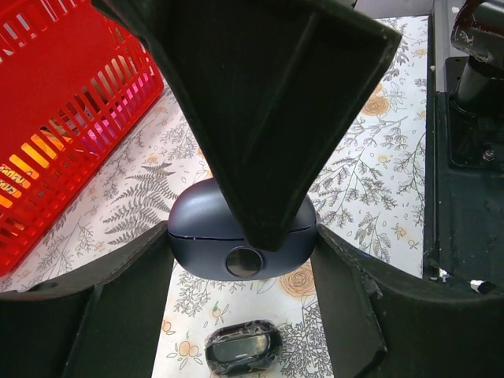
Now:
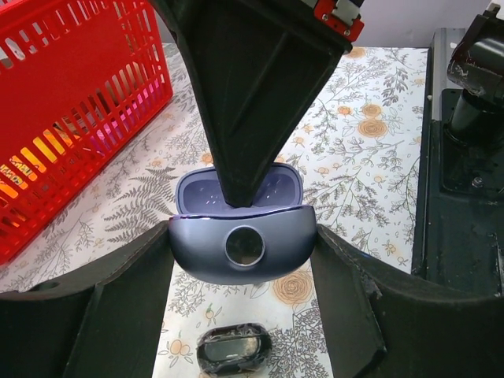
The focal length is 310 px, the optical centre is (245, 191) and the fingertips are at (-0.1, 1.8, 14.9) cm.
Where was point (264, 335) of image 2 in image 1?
[274, 332]
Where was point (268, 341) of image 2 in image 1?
[277, 338]
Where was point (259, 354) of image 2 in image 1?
[269, 352]
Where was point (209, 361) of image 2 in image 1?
[218, 363]
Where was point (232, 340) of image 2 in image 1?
[241, 339]
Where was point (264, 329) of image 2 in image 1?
[273, 325]
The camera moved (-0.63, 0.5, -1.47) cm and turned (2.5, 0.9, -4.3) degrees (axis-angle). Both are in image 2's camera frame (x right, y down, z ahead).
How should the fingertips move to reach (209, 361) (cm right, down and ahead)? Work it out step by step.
In image 1: (218, 363)
Lens distortion: small, but the parallax is too slight for a reliable depth
Depth by eye ≈ 26.2 cm
Right of the camera = (x - centre x) * depth / focal length = (209 - 245) * 26.2 / 310 = -3.0 cm
Down from the camera = (y - centre y) * depth / focal length = (361 - 191) * 26.2 / 310 = 14.4 cm
From the fingertips = (right, down, depth) - fingertips = (-3.0, 14.4, 26.2) - (-0.1, 1.8, 14.9) = (-2.9, 12.6, 11.3) cm
Would closing now pinch that exact spot? no
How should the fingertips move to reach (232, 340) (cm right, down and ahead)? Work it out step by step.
In image 1: (241, 339)
Lens distortion: small
With the camera's turn undone = (241, 339) rotated by (-2.5, -0.9, 4.3) degrees = (224, 355)
Disparity in y = 355 - 340 = 15 px
Pixels from centre = 355 - 191 = 164 px
Depth = (focal length * move down - pixels from centre * move ahead) / disparity = (310 * 0.5 - 164 * (-1.47)) / 15 = (155 - (-241.08)) / 15 = 396.08 / 15 = 26.4 cm
Right of the camera = (x - centre x) * depth / focal length = (232 - 245) * 26.4 / 310 = -1.1 cm
Down from the camera = (y - centre y) * depth / focal length = (340 - 191) * 26.4 / 310 = 12.7 cm
From the fingertips = (right, down, depth) - fingertips = (-1.1, 12.7, 26.4) - (-0.1, 1.8, 14.9) = (-1.0, 10.9, 11.5) cm
Would closing now pinch that exact spot? no
